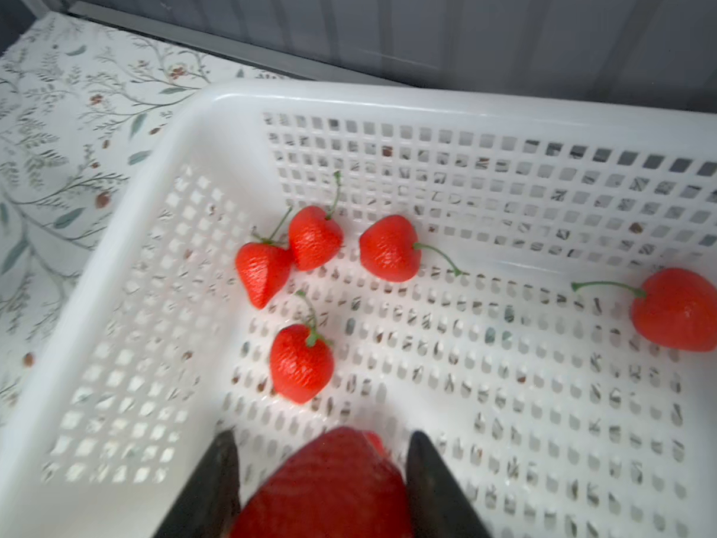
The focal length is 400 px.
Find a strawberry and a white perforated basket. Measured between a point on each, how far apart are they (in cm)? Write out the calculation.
Strawberry: pixel (314, 231), depth ≈ 26.4 cm
White perforated basket: pixel (645, 465), depth ≈ 20.5 cm
Gap across the image ≈ 20.6 cm
Depth gap = 26.4 − 20.5 = 5.9 cm
Distance = √(gap across the image² + depth gap²) = √(20.6² + 5.9²) = 21.4 cm
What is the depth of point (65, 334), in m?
0.19
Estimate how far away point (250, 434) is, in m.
0.26
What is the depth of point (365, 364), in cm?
25.6
